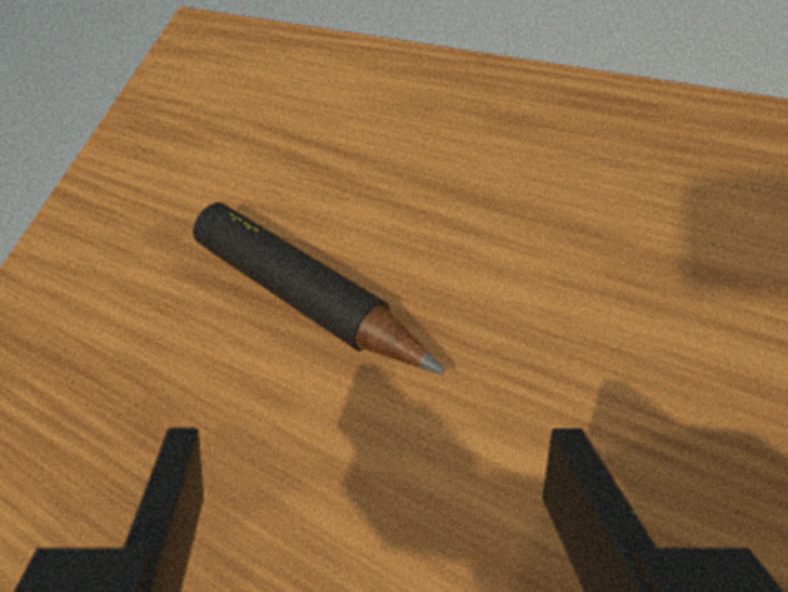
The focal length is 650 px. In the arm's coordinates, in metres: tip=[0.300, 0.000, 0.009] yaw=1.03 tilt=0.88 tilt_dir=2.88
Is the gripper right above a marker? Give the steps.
Marker: at (308, 286)
Going straight down, the gripper lands at: (424, 496)
Offset right in the picture: about -0.026 m
Offset up in the picture: about 0.058 m
Picture right, in the arm's axes = (cos(yaw), sin(yaw)) = (cos(1.03), sin(1.03)) = (0.515, 0.857)
Picture up, in the arm's axes = (-sin(yaw), cos(yaw)) = (-0.857, 0.515)
Move = offset right * picture right + offset up * picture up = -0.026 * (0.515, 0.857) + 0.058 * (-0.857, 0.515) = (-0.063, 0.008) m
New position = tip + move = (0.300, 0.000) + (-0.063, 0.008) = (0.237, 0.008) m
Length of the move = sqrt((-0.063)^2 + 0.008^2) = 0.064 m
Lined up (within 0.02 m)? 0.064 >= 0.02, so no
